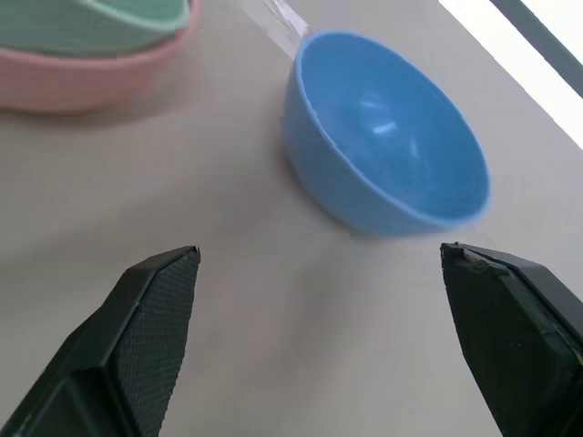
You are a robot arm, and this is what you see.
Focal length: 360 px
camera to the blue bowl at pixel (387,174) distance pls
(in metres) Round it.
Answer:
0.26 metres
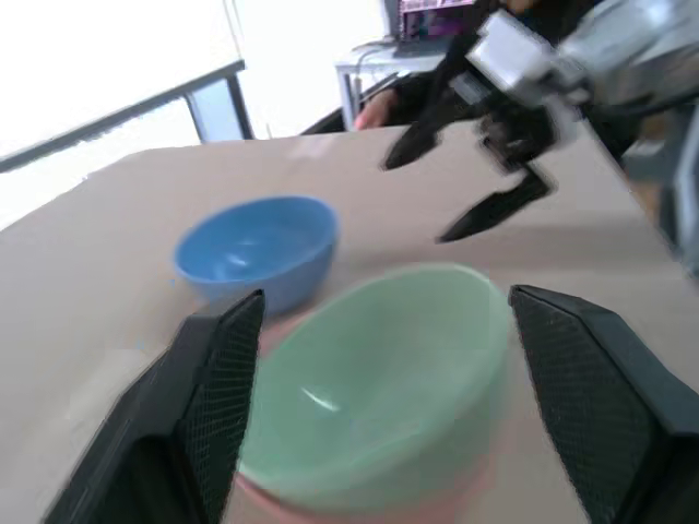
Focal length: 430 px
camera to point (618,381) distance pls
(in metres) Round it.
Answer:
0.06 metres
